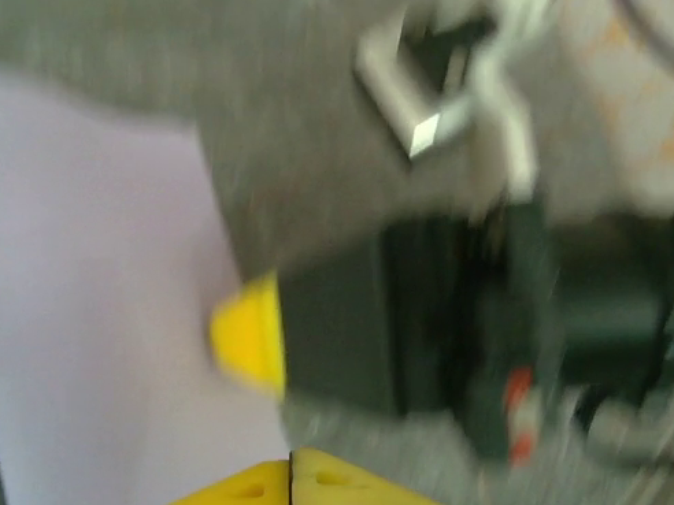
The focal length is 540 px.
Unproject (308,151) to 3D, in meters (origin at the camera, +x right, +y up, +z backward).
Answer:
(-0.013, 0.047, -0.255)

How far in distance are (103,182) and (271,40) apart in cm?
12.7

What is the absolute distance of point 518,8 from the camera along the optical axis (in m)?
0.16

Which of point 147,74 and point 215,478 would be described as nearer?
point 215,478

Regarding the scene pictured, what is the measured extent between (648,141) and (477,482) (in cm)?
51.6

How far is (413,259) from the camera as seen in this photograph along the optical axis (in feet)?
0.53

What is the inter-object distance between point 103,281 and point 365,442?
120mm

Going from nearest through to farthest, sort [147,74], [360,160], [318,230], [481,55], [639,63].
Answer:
[481,55], [147,74], [318,230], [360,160], [639,63]

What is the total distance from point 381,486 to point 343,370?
0.08 m

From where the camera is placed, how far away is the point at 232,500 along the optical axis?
0.07 metres

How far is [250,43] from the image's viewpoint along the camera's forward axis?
0.26m

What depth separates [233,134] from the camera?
8.94 inches

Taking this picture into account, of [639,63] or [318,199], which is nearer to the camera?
[318,199]

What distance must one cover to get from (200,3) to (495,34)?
0.14 m

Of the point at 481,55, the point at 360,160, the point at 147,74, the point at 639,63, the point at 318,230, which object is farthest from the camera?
the point at 639,63

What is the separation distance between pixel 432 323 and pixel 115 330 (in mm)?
98

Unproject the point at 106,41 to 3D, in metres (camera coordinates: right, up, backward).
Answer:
(-0.087, 0.080, -0.201)

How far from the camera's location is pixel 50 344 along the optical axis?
0.15 meters

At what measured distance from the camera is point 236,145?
8.90 inches

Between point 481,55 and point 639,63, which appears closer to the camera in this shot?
point 481,55

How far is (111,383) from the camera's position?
158 mm

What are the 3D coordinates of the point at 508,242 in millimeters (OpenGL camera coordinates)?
(41, 2, -133)

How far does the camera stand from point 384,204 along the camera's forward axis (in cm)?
27.9
